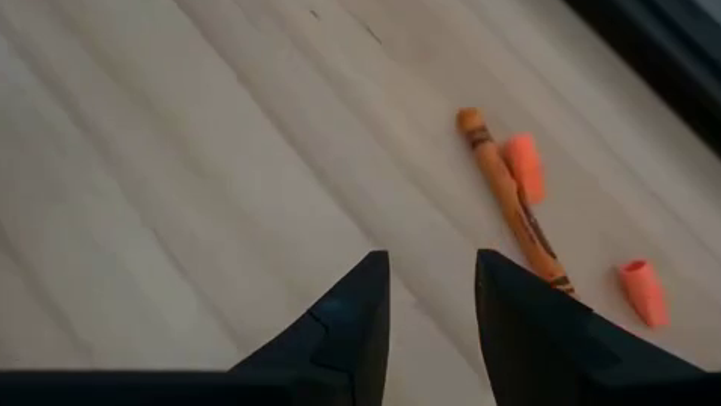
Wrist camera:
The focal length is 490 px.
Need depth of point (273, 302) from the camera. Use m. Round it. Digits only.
0.17

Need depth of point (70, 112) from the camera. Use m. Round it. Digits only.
0.18

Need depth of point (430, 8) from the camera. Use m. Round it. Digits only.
0.20

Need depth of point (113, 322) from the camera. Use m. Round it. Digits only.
0.16

